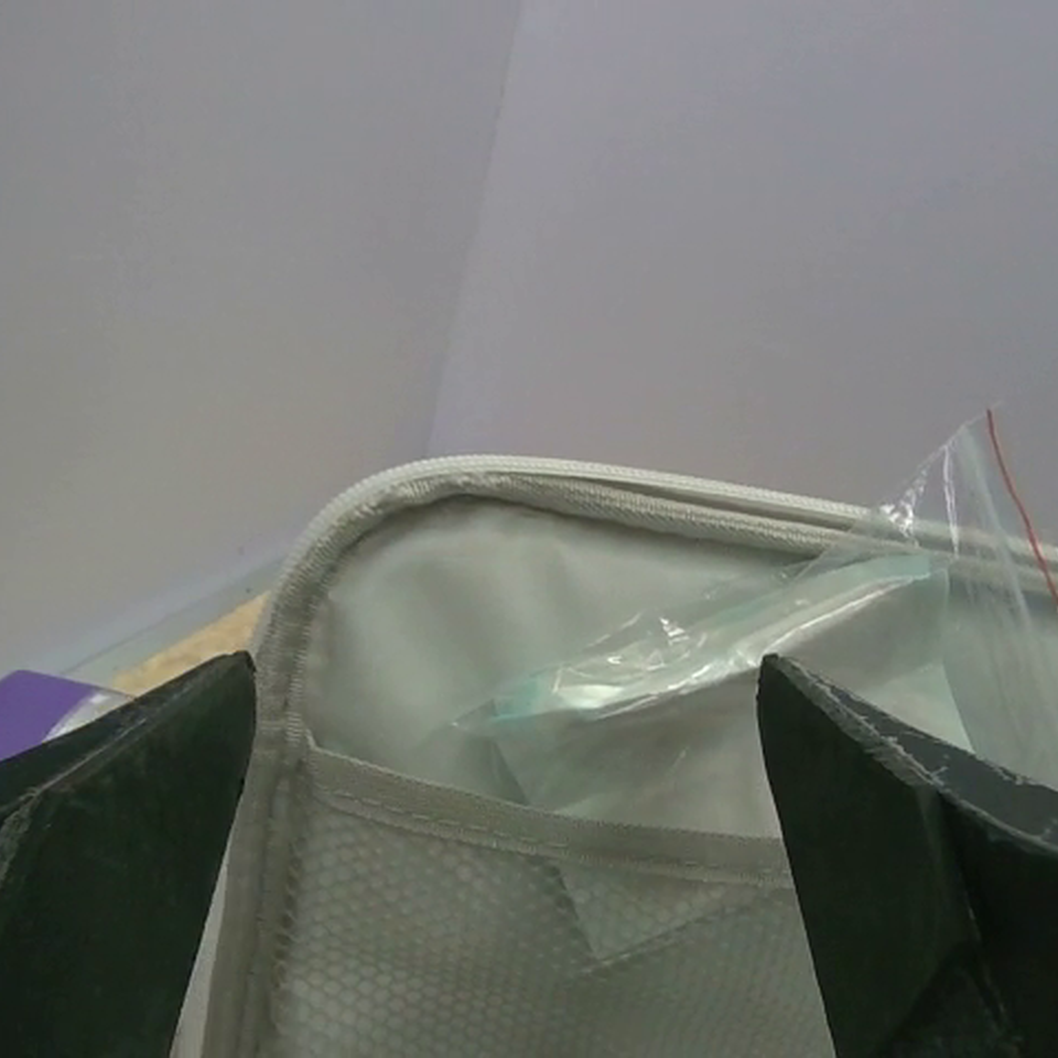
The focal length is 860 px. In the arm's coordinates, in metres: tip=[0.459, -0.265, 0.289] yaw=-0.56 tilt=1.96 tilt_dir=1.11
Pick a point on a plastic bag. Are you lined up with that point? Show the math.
Plastic bag: pixel (940, 616)
Spot straight below the gripper: (480, 764)
Error right in the image ≈ 0.082 m
Error up in the image ≈ 0.020 m
Image right, in the arm's axes = (cos(yaw), sin(yaw)) = (cos(-0.56), sin(-0.56)) = (0.847, -0.531)
Image up, in the arm's axes = (-sin(yaw), cos(yaw)) = (0.531, 0.847)
Move = error right × image right + error up × image up = 0.082 × (0.847, -0.531) + 0.020 × (0.531, 0.847) = (0.080, -0.027) m
Target = tip + move = (0.459, -0.265) + (0.080, -0.027) = (0.539, -0.292) m
Length of the move = √(0.080² + (-0.027)²) = 0.084 m
Lined up (within 0.02 m)? 0.084 ≥ 0.02, so no
